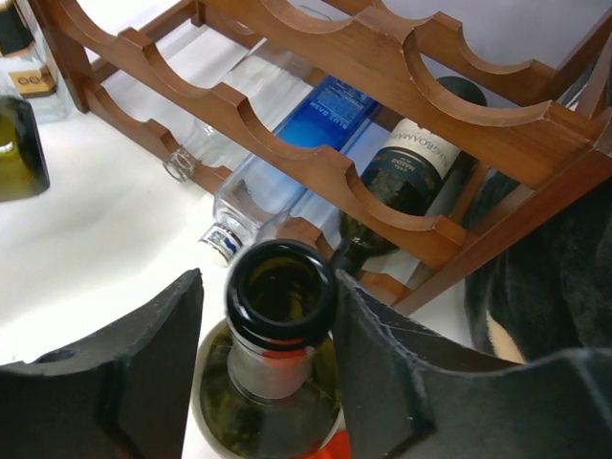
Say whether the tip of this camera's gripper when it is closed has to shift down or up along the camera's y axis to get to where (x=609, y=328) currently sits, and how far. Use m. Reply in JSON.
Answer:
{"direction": "down", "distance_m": 0.030}

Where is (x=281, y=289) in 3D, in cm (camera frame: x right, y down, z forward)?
(-0.8, 2.0, 13.7)

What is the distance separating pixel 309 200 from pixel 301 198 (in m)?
0.018

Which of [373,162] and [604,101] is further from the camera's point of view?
[373,162]

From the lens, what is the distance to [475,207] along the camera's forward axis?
40.4cm

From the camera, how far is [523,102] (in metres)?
0.404

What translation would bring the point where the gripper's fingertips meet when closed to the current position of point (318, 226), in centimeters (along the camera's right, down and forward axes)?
(2.7, -2.1, 25.4)

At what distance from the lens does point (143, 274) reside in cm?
39.1

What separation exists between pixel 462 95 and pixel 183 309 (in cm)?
42.2

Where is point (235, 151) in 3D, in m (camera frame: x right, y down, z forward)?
(-0.073, -0.081, 0.423)

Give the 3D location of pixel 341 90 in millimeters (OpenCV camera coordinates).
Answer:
(35, -139, 417)

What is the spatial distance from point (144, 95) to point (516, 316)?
453 millimetres

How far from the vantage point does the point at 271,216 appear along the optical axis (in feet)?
1.167

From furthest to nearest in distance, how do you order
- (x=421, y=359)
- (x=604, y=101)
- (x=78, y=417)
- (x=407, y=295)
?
(x=407, y=295) > (x=604, y=101) > (x=421, y=359) > (x=78, y=417)

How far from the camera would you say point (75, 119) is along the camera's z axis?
461 mm

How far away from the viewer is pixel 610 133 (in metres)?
0.180

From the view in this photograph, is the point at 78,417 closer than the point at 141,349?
Yes

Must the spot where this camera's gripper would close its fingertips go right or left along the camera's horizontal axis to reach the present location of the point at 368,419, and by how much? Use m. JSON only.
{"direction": "right", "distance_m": 0.028}

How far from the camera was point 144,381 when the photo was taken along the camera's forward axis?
0.073m

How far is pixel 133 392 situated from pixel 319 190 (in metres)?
0.264

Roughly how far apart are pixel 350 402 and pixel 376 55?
0.169 m

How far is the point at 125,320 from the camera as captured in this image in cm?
9.0

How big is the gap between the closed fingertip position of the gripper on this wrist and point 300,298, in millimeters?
18

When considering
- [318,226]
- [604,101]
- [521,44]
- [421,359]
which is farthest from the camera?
[521,44]

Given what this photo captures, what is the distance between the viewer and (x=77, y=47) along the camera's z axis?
1.307ft

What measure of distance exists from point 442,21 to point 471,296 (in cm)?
25.5

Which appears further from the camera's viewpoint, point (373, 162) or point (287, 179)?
point (373, 162)
